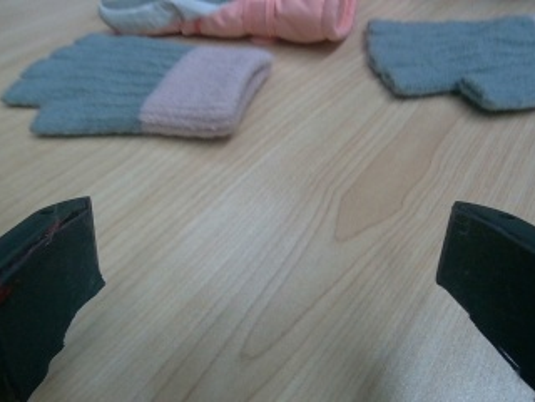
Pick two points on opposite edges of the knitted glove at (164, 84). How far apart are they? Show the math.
Real size ≈ 15.8 cm
Edge pixels: (14, 83), (260, 86)
Size in the image = √((260 − 14)² + (86 − 83)²) = 246 px
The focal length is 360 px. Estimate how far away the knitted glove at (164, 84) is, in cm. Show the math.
Depth = focal length × real size ÷ size in the image = 360 × 15.8 ÷ 246 = 23.1 cm
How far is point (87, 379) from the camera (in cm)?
11.5
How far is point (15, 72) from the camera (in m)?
0.259
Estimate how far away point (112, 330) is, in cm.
12.5
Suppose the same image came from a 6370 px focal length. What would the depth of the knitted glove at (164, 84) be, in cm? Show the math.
Depth = focal length × real size ÷ size in the image = 6370 × 15.8 ÷ 246 = 409.1 cm
